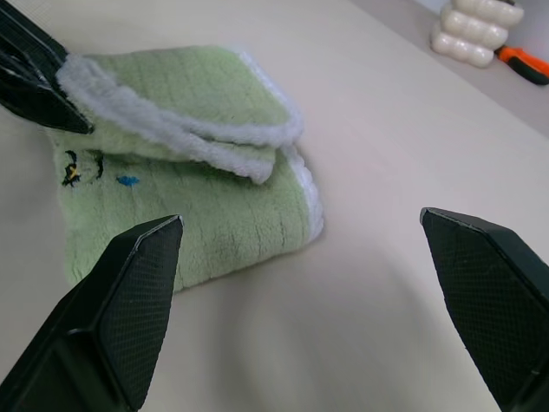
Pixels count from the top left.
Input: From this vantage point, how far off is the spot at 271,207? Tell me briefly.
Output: Approximately 0.168 metres.
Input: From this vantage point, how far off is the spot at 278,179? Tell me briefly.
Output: Approximately 0.177 metres.
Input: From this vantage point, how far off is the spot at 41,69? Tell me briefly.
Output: Approximately 0.119 metres.
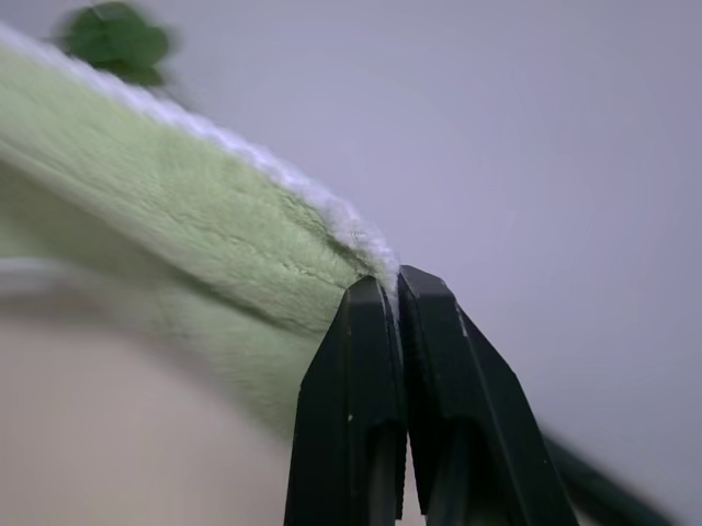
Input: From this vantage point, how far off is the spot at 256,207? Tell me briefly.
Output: Approximately 0.099 metres.
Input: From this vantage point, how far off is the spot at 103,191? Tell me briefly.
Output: Approximately 0.099 metres.
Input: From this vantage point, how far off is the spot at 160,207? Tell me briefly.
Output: Approximately 0.099 metres.
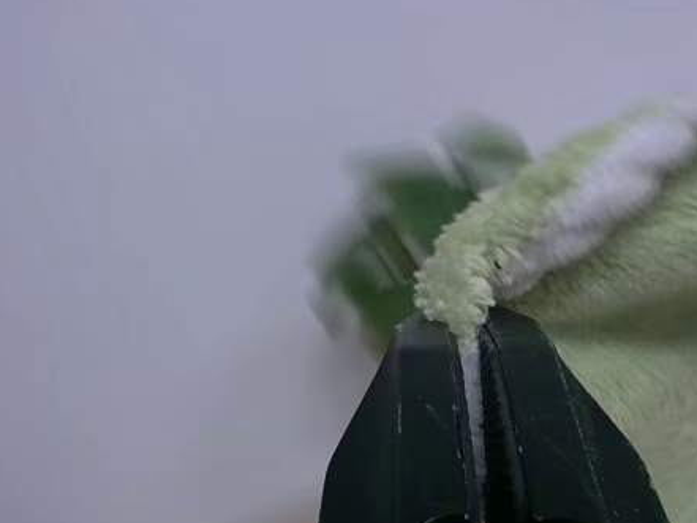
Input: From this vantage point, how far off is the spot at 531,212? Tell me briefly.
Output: Approximately 0.084 metres.
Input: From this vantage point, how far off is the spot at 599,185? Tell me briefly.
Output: Approximately 0.083 metres.
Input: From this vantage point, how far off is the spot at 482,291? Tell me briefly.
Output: Approximately 0.085 metres.
